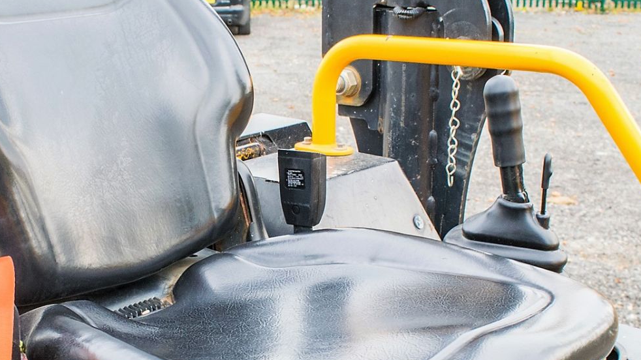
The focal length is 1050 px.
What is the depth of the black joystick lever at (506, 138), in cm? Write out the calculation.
Edge pixels: (500, 74), (517, 202)
Real size: about 22.3 cm
Apparent size = sqrt((517 - 500)^2 + (202 - 74)^2) = 129 px
Depth = focal length * real size / apparent size = 1050 * 22.3 / 129 = 181.5 cm
